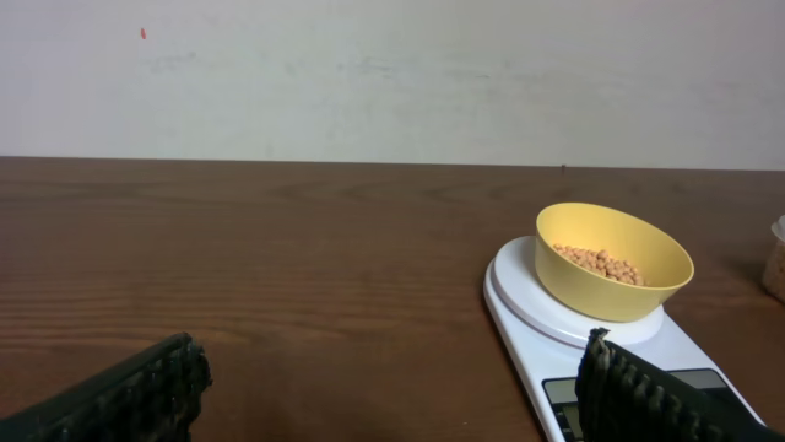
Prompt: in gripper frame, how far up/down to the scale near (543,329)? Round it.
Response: Down 0.13 m.

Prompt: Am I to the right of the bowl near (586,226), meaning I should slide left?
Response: No.

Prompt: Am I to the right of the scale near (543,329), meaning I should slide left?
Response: No.

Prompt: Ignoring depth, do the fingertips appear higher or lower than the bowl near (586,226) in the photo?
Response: Lower.

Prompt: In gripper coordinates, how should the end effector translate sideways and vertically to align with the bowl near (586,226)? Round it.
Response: Right 0.18 m / down 0.09 m.

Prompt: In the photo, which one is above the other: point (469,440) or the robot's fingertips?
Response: The robot's fingertips.

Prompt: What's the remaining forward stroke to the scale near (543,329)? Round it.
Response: 0.16 m.

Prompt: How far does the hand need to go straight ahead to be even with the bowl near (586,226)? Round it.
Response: 0.26 m.

